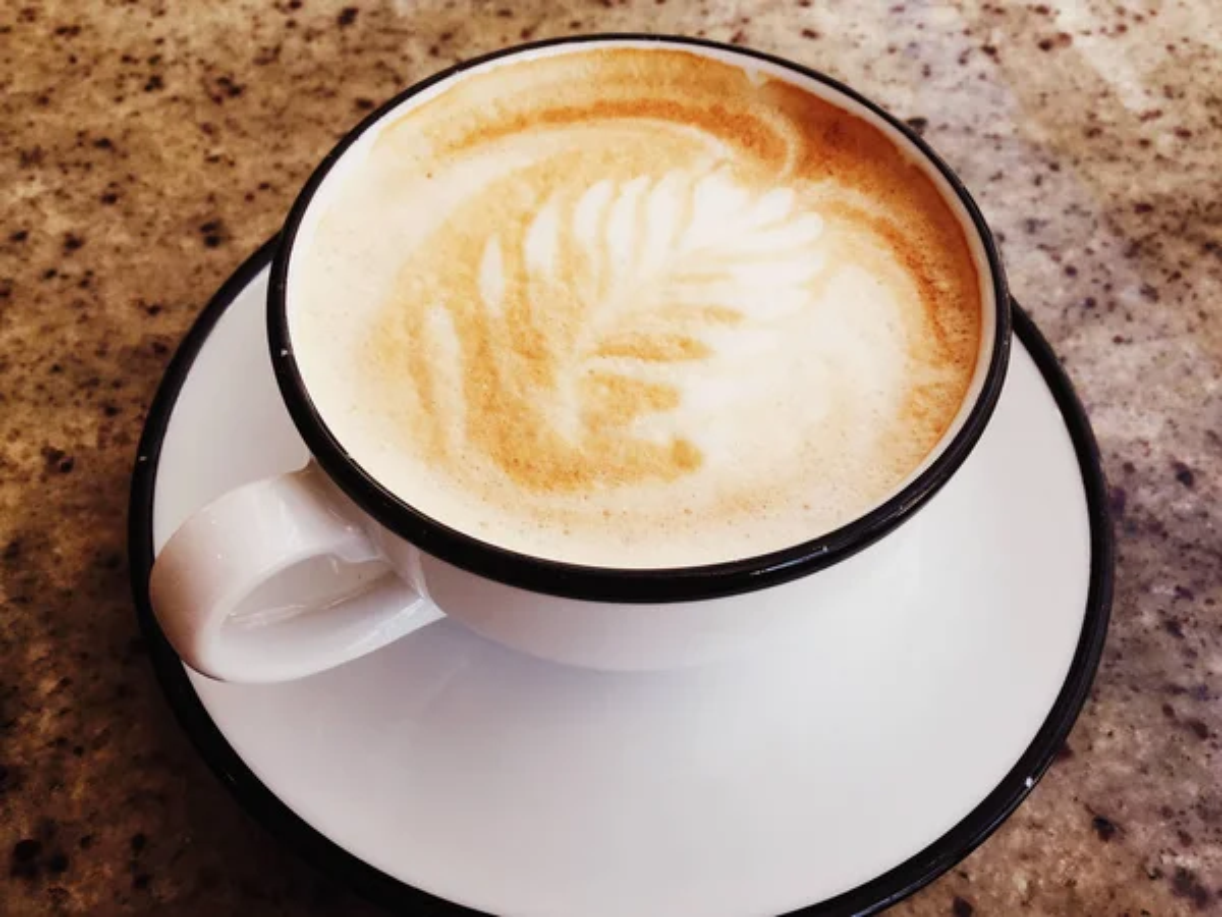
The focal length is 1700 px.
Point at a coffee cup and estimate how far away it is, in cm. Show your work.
Location: (597, 365)
Opposite edges: (157, 561), (970, 200)
Apparent size = √((970 - 157)² + (561 - 200)²) = 890 px
Actual size ≈ 13.8 cm
Distance from the camera = focal length × actual size / apparent size = 1700 × 13.8 / 890 = 26.4 cm
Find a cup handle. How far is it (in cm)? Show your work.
Location: (263, 553)
Opposite edges: (149, 581), (440, 612)
Apparent size = √((440 - 149)² + (612 - 581)²) = 293 px
Actual size ≈ 4.1 cm
Distance from the camera = focal length × actual size / apparent size = 1700 × 4.1 / 293 = 23.8 cm
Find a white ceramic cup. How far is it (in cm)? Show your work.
Location: (418, 567)
Opposite edges: (161, 622), (1005, 353)
Apparent size = √((1005 - 161)² + (622 - 353)²) = 886 px
Actual size ≈ 12.2 cm
Distance from the camera = focal length × actual size / apparent size = 1700 × 12.2 / 886 = 23.4 cm
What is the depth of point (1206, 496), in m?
0.309
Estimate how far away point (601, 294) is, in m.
0.278
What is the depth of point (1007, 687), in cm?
25.7
